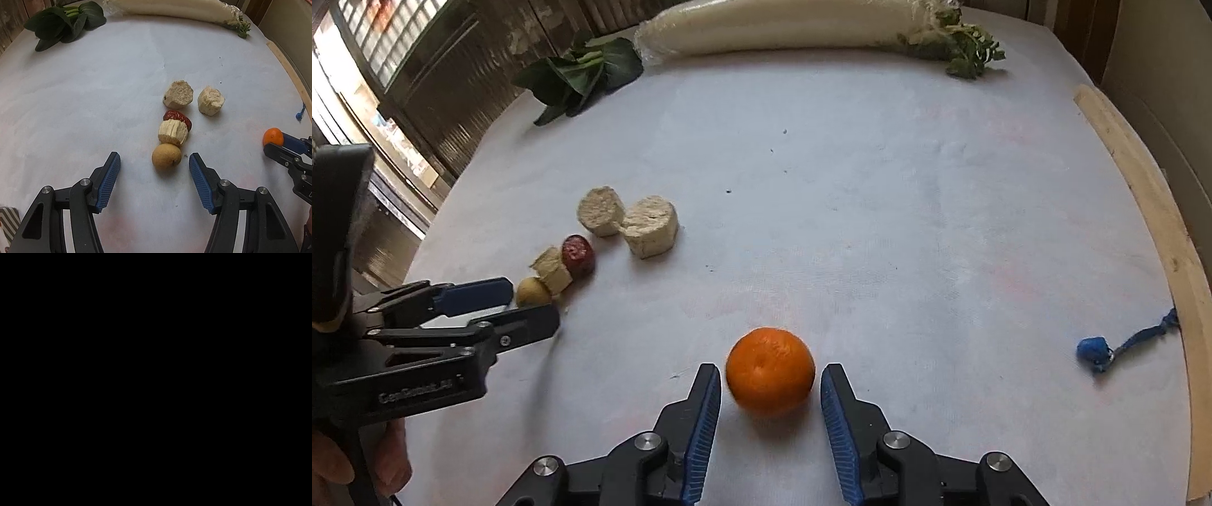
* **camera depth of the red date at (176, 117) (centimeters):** 13
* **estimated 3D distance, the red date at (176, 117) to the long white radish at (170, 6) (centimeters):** 24
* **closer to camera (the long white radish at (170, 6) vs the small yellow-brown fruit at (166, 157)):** small yellow-brown fruit
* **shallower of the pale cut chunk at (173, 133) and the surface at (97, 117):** pale cut chunk at (173, 133)
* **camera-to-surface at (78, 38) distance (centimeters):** 18
